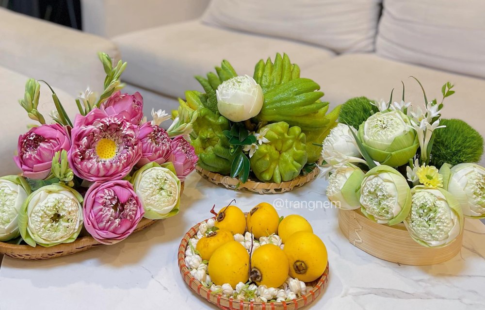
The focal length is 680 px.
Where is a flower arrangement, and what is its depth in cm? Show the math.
Pixel: (258, 122)
Edge pixels: (176, 119), (333, 124)
Size in pixels = √((333 − 176)² + (124 − 119)²) = 157 px
Real size ≈ 30.6 cm
Depth = focal length × real size ÷ size in pixels = 680 × 30.6 ÷ 157 = 132.5 cm
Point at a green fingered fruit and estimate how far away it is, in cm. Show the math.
Pixel: (209, 135)
Edge pixels: (193, 91), (222, 173)
Size in pixels = √((222 − 193)² + (173 − 91)²) = 87 px
Real size ≈ 17.1 cm
Depth = focal length × real size ÷ size in pixels = 680 × 17.1 ÷ 87 = 133.7 cm
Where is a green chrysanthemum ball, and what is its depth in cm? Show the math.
Pixel: (356, 111)
Edge pixels: (338, 120), (374, 102)
Size in pixels = √((374 − 338)² + (120 − 102)²) = 40 px
Real size ≈ 7.4 cm
Depth = focal length × real size ÷ size in pixels = 680 × 7.4 ÷ 40 = 125.8 cm
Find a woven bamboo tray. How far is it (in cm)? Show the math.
Pixel: (257, 184)
Edge pixels: (197, 171), (315, 177)
Size in pixels = √((315 − 197)² + (177 − 171)²) = 118 px
Real size ≈ 23.3 cm
Depth = focal length × real size ÷ size in pixels = 680 × 23.3 ÷ 118 = 134.3 cm
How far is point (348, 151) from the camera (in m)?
1.191
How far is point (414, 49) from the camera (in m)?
1.991
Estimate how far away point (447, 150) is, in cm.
116.0
